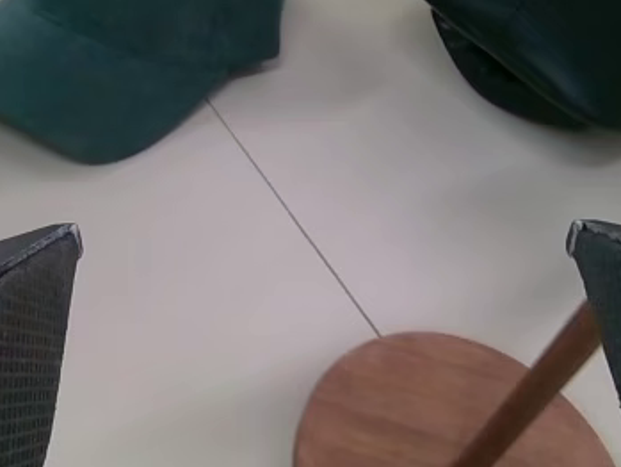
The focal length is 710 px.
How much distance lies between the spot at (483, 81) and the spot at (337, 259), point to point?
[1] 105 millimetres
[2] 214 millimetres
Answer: [2]
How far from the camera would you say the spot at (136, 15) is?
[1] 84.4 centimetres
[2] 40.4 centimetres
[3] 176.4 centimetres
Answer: [2]
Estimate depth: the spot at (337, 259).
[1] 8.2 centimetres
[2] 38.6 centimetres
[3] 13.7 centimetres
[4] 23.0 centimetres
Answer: [2]
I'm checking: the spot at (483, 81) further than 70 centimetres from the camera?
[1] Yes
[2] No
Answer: [2]
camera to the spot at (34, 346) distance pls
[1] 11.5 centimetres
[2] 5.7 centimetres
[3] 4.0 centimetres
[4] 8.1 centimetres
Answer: [4]
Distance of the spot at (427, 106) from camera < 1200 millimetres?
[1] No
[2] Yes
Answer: [2]
